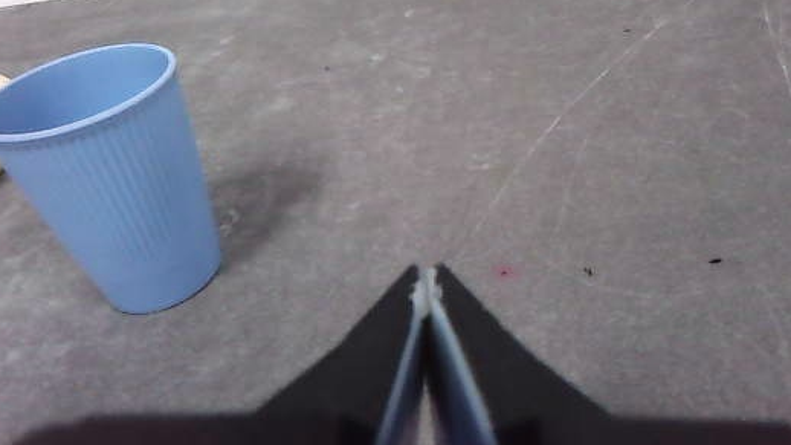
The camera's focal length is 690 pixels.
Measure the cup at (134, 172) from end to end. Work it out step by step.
True size ~ 12.0 cm
Opposite edges: (50, 63), (213, 273)
Apparent size = sqrt((213 - 50)**2 + (273 - 63)**2) = 266 px
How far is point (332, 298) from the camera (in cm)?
31.0
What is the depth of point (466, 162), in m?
0.383
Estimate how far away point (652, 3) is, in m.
0.515
